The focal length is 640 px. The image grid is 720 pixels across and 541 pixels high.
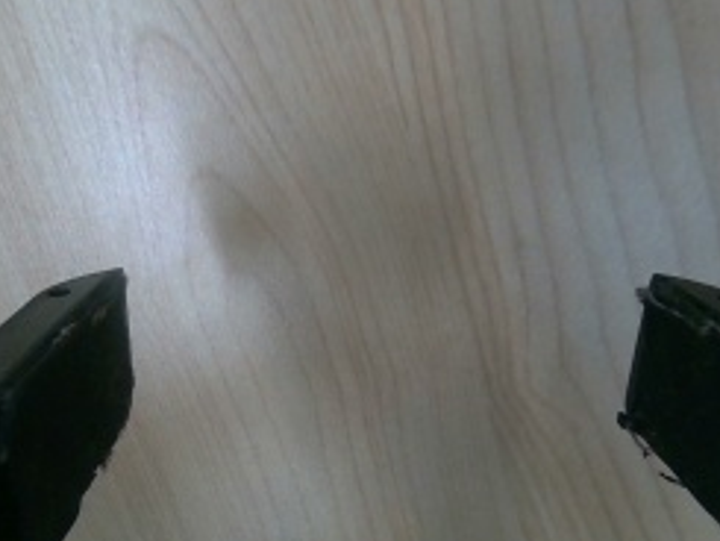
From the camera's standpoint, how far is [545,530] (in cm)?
16.0

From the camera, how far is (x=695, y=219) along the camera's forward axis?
14.1 centimetres

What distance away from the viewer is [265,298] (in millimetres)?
141

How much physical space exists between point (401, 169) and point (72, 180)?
7.0 centimetres

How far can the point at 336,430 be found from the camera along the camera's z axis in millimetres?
150

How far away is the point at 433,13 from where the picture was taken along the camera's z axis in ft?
0.419

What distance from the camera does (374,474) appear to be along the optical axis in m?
0.154

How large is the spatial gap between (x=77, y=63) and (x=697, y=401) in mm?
125

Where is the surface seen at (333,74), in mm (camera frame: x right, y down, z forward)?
(-6, -40, 130)

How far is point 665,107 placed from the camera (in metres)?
0.134

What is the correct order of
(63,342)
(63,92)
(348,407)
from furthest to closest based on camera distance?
(348,407), (63,92), (63,342)

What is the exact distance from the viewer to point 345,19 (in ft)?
0.418

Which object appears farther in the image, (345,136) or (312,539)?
(312,539)

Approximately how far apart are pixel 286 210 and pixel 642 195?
75 millimetres

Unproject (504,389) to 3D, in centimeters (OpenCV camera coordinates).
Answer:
(3.3, 2.7, 14.9)

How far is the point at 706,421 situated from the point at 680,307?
0.015m

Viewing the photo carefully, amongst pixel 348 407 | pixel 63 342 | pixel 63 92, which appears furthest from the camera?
pixel 348 407

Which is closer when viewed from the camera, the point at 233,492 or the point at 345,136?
the point at 345,136

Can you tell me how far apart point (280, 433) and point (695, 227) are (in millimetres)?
102

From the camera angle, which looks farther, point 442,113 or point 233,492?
point 233,492

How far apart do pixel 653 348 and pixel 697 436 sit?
14 mm

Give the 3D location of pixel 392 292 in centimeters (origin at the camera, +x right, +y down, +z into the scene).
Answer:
(0.7, 0.5, 14.2)

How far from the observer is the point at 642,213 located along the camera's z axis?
140mm
